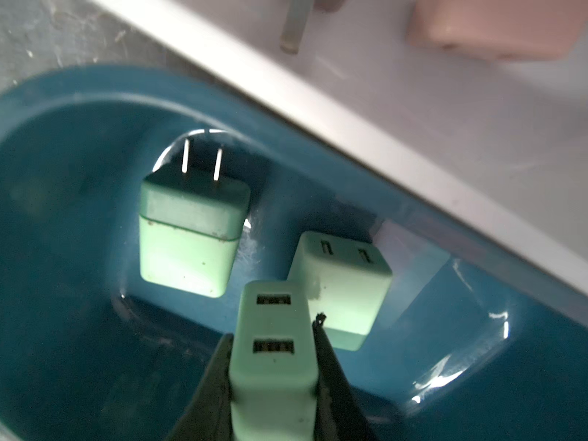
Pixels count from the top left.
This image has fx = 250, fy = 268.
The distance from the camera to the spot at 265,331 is 3.1 in.
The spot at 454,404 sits 6.5 in from the camera.
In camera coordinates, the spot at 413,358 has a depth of 6.8 in.
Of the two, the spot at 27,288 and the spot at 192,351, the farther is the spot at 192,351.
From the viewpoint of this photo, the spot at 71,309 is 4.4 in away.
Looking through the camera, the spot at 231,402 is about 2.7 in away.
